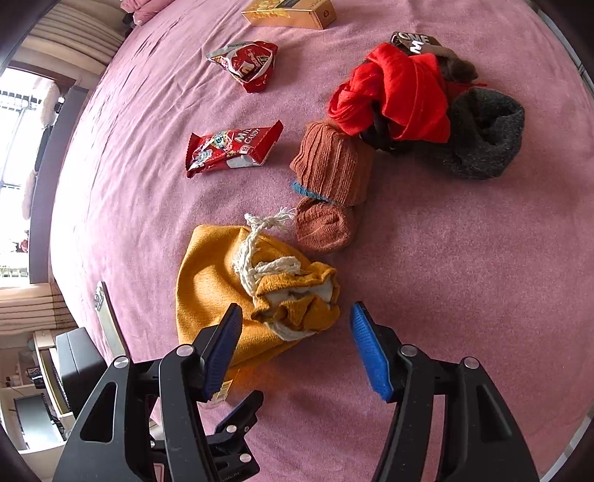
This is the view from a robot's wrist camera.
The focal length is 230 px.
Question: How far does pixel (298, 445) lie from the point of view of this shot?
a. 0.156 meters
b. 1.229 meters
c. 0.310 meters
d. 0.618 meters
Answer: a

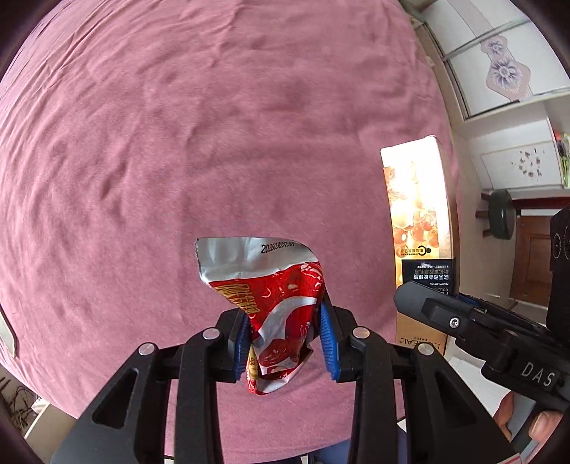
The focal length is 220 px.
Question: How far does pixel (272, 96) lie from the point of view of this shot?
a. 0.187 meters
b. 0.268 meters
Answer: a

